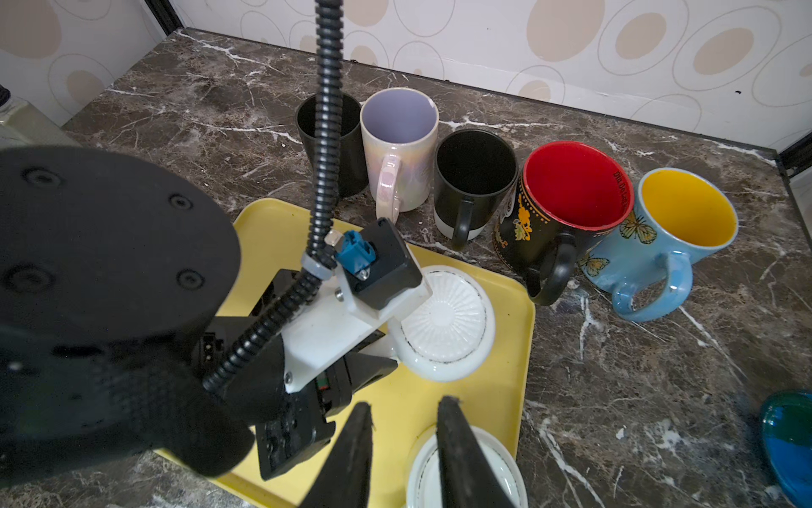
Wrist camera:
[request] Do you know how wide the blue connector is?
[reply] 1.7cm
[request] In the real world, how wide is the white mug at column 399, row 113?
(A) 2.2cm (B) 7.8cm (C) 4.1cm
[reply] (B)
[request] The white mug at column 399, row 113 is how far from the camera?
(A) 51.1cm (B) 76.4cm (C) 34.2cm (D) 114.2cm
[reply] (C)
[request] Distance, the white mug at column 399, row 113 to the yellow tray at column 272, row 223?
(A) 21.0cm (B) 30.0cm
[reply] (A)
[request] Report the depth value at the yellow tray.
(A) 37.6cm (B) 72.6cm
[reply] (A)
